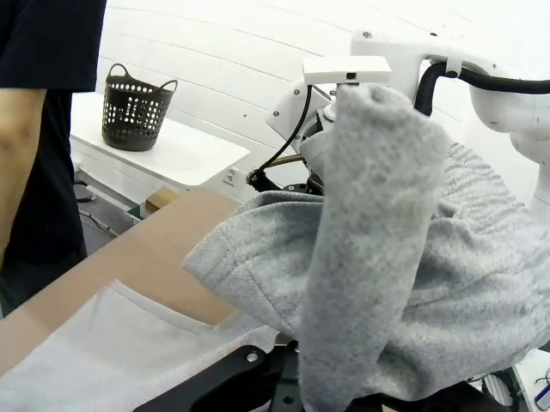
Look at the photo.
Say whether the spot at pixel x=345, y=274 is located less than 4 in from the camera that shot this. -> yes
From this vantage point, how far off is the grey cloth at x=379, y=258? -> Depth: 2.7 in.
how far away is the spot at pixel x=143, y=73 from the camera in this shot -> Estimated at 67.0 in.
